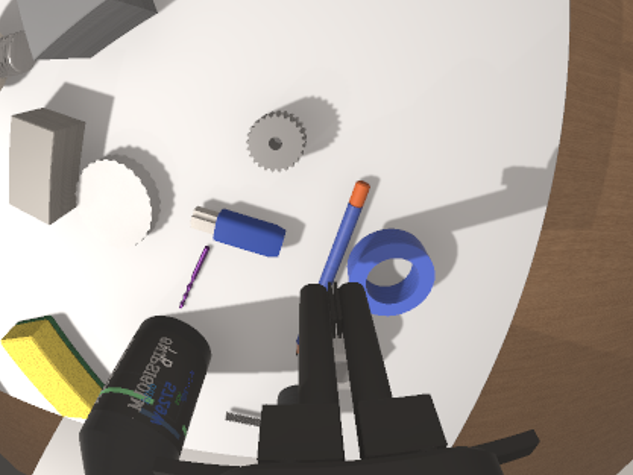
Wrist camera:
remaining TCP advance to the drill bit at (195, 273) in mm?
44 mm
To center the gripper on the drill bit at (195, 273), go left or right?
left
What 3D move, in the hand's own frame, puts the fingertips on the plug at (240, 231) in mm?
left by 49 mm, up by 18 mm, forward by 32 mm
closer to the fingers: the pen at (343, 235) or the surface at (427, 122)
the pen at (343, 235)
20 mm forward along the gripper axis — would that still leave it short of the cap at (117, 201)?
yes
